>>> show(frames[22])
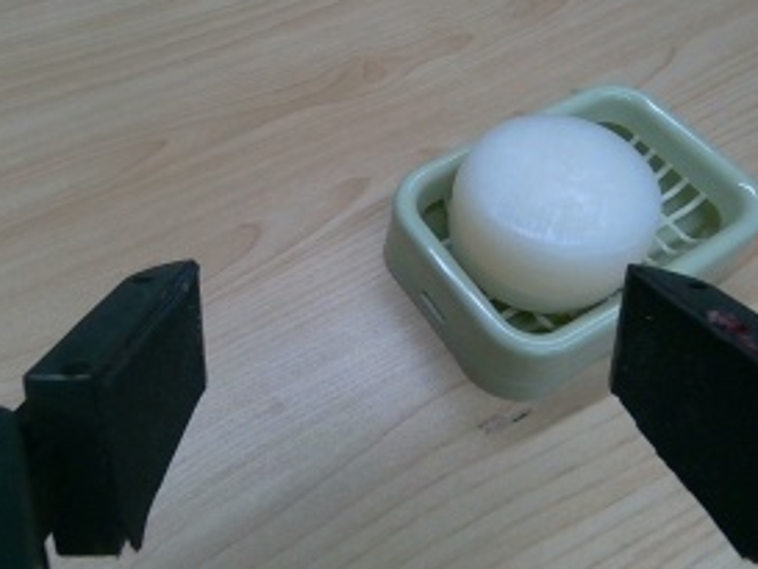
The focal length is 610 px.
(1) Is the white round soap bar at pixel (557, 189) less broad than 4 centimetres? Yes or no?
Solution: no
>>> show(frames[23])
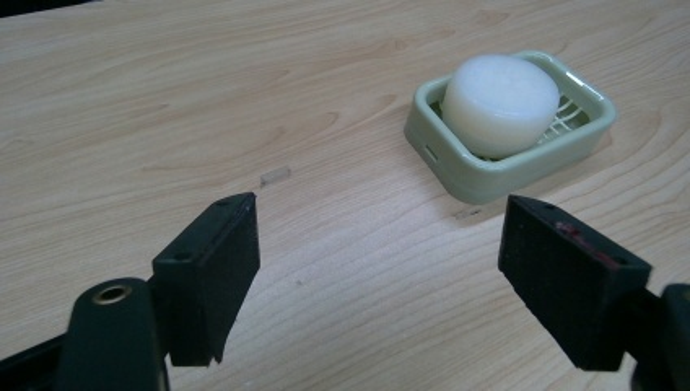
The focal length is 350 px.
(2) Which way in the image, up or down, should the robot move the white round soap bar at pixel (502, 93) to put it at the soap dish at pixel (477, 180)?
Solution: down
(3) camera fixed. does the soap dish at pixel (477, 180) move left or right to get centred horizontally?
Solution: left
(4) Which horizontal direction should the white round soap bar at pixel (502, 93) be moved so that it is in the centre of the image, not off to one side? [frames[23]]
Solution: left
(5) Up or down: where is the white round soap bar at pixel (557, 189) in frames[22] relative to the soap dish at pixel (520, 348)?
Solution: up
